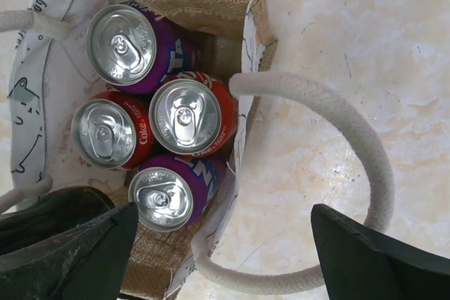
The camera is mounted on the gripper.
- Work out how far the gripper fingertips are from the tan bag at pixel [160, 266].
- 10.6 cm
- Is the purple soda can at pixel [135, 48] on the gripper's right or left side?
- left
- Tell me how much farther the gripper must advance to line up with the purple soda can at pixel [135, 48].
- 11.6 cm
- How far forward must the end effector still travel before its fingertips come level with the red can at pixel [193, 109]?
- 8.6 cm
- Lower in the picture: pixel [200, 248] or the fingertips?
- pixel [200, 248]
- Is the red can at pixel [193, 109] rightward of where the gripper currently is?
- no
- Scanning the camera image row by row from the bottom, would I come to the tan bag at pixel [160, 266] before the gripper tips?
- yes
